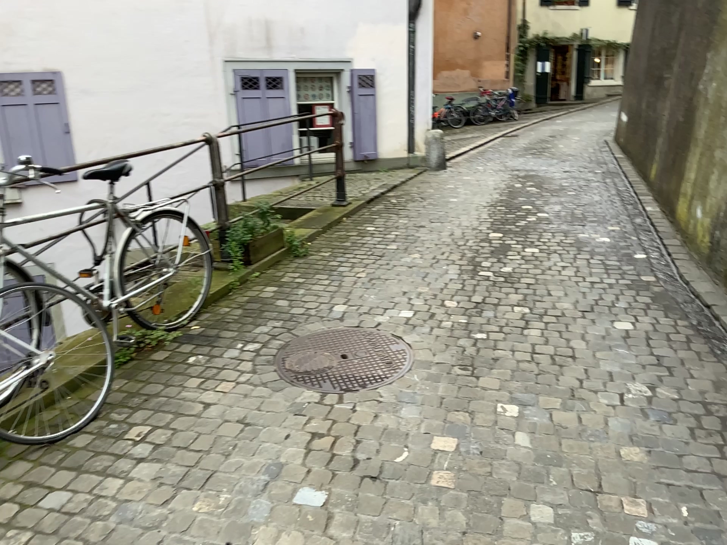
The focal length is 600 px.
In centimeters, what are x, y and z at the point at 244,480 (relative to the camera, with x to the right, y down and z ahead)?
(-41, 75, 220)

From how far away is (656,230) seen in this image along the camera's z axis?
468cm

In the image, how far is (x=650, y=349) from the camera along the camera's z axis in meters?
3.00

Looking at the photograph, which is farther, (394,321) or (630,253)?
(630,253)

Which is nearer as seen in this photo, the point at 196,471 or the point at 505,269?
the point at 196,471

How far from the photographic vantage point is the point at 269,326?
136 inches

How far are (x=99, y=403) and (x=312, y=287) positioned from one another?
64.3 inches

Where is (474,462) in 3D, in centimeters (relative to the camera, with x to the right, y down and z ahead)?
(43, 70, 224)

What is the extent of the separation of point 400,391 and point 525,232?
8.41 feet

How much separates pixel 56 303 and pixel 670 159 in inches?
177

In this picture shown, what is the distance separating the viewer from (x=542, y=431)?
2.40 metres

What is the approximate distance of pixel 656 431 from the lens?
237 centimetres

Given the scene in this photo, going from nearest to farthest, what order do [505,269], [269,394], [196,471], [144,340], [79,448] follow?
[196,471] < [79,448] < [269,394] < [144,340] < [505,269]

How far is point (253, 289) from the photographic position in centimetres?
399

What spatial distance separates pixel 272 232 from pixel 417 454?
274 cm

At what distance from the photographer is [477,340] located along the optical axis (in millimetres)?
3172

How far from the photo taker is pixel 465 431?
242 centimetres

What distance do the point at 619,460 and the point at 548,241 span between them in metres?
2.63

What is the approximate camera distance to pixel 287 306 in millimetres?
3715

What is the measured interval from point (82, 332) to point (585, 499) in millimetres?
2569

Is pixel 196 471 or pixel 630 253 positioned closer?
pixel 196 471

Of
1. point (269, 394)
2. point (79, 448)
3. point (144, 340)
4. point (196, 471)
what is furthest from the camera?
point (144, 340)

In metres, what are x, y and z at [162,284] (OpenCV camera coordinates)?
(-1.12, 0.06, 3.46)
